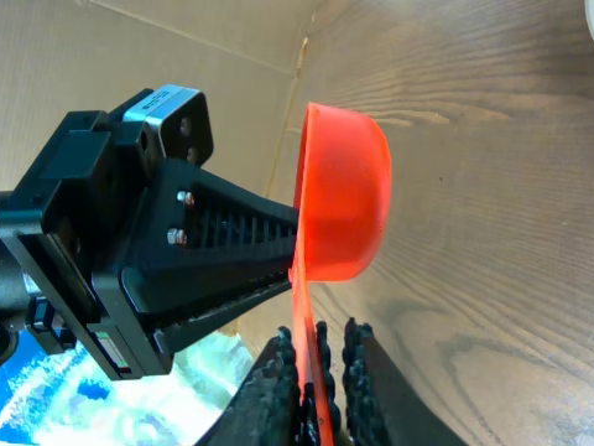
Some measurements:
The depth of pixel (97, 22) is 73.2 cm.
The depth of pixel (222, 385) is 95.7 cm.
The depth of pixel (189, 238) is 15.0 cm.
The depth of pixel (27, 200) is 11.5 cm.
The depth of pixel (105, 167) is 13.6 cm.
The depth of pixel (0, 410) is 80.3 cm.
